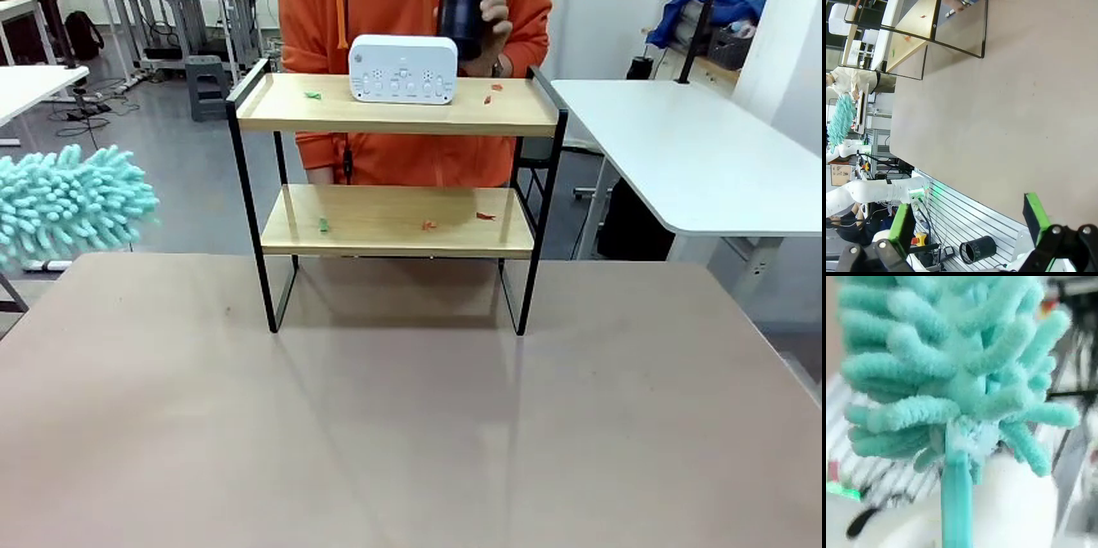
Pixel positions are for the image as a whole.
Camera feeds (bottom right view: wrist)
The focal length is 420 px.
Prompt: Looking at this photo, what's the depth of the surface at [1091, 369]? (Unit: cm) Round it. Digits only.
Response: 136

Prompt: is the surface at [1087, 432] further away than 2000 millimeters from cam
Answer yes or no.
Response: no

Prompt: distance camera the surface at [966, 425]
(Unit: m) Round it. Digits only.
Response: 0.13

